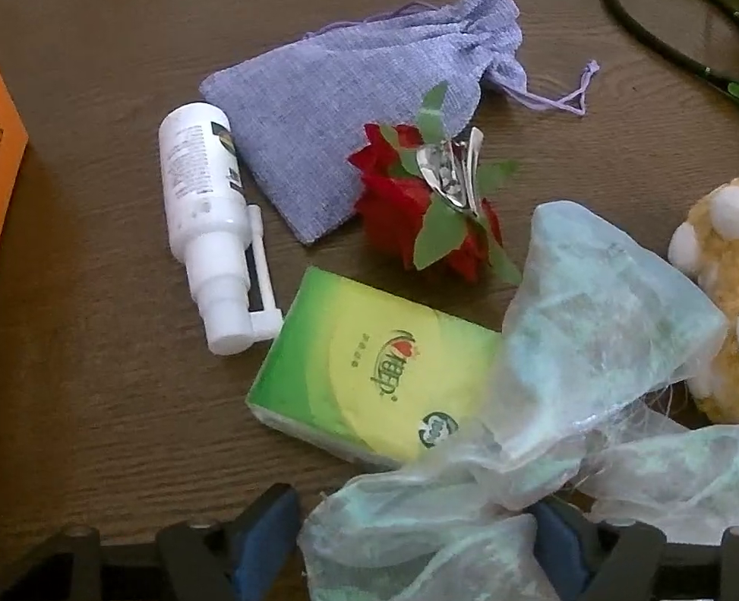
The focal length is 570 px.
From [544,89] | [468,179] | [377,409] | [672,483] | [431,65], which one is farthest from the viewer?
[544,89]

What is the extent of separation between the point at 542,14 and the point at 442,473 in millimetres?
272

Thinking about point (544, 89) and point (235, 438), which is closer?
point (235, 438)

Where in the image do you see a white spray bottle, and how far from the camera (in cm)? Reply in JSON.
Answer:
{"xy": [205, 205], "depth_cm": 18.1}

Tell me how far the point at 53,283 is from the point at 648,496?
0.22m

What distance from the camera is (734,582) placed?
0.06 m

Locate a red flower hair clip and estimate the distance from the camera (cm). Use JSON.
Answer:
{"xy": [433, 199], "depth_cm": 17.0}

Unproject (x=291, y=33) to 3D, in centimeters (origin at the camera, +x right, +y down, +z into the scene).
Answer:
(-4.2, -13.8, 26.8)

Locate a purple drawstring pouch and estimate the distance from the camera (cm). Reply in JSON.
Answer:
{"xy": [357, 100], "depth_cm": 20.8}

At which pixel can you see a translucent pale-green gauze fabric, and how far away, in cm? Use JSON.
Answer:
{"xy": [599, 321], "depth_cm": 14.6}

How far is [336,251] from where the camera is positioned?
20.6cm

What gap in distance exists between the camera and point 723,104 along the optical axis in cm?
26.7

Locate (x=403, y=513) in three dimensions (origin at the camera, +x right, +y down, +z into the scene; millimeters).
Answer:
(8, 51, 131)

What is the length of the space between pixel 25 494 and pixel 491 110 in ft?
0.80

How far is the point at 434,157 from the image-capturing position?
18.4 cm

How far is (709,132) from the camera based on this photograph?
25.3cm

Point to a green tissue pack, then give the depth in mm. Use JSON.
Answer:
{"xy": [371, 372], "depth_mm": 163}

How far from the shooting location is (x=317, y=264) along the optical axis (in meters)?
0.20

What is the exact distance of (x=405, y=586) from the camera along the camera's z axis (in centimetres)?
12.5

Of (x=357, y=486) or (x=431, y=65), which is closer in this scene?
(x=357, y=486)

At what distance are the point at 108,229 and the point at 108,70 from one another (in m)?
0.11

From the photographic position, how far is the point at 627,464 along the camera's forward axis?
0.443ft
